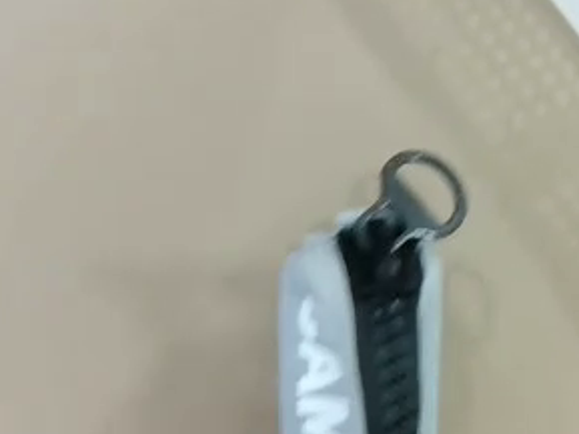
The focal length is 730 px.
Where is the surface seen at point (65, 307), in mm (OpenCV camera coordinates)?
(-114, 44, 355)

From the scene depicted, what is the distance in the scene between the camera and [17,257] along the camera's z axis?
0.357 m

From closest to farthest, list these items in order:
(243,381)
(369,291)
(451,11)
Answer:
(369,291) < (243,381) < (451,11)

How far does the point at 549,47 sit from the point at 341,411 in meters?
0.232

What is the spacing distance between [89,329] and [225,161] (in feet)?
0.357

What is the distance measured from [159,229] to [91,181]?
0.044 m

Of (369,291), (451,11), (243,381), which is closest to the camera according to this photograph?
(369,291)

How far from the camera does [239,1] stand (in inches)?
14.96

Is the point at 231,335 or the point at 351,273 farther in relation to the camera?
the point at 231,335

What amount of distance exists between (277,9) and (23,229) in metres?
0.175

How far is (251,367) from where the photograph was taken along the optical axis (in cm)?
35.4

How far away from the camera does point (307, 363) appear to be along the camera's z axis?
1.089ft

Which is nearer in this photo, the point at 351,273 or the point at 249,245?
the point at 351,273

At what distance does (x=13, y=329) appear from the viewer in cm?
35.2

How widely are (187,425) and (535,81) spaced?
0.261 m

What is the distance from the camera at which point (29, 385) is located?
348mm

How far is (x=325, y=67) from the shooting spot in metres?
0.377

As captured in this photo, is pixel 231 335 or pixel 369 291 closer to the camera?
pixel 369 291

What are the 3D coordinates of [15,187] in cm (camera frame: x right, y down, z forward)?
(-14.3, -1.8, 36.2)

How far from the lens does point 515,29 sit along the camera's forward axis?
15.15 inches

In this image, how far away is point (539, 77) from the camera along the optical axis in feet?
1.252

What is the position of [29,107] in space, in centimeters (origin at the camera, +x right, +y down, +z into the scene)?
(-13.8, -6.0, 36.8)

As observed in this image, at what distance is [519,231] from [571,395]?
0.306ft
